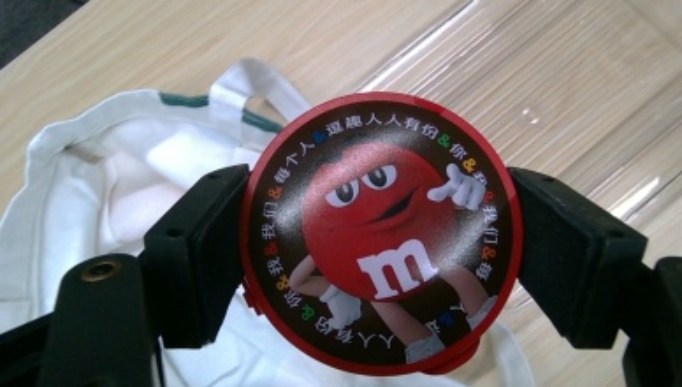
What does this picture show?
A black gripper holds a round red container with a cartoon candy character on it, above a light wooden surface with a white cloth bag and a clear plastic object.
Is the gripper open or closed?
It is closed around a round container, with its fingers held apart by it.
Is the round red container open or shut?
Shut
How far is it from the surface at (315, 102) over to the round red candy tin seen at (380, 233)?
Around 10.1 inches, point to point.
